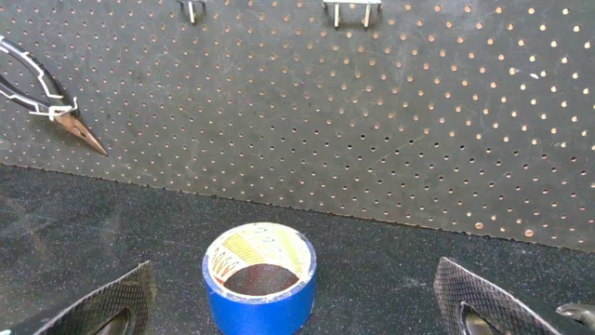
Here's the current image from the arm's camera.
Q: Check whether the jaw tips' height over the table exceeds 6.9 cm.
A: yep
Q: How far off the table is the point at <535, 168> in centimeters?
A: 8.8
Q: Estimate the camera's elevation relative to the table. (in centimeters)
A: 23.7
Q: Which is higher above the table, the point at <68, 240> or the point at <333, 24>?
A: point at <333, 24>
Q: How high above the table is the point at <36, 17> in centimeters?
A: 20.8
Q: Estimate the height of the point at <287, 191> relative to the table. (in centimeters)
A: 2.1
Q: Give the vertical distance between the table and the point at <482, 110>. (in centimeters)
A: 14.2
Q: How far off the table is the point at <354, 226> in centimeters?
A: 0.0
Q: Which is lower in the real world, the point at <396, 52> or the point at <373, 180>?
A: point at <373, 180>
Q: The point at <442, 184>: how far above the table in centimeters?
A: 5.8
